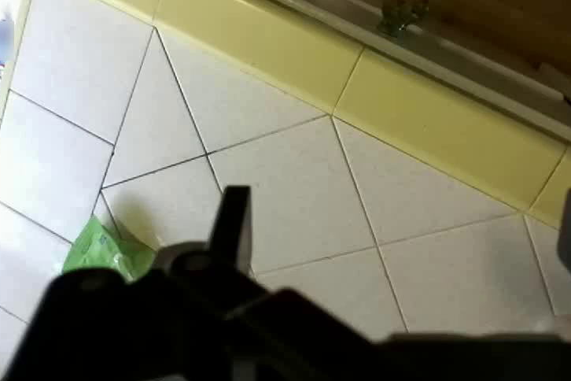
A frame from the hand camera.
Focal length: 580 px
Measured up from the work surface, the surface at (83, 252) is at 1.9 cm.
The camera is 40.5 cm above the work surface.
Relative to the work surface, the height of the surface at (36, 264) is 0.0 cm.
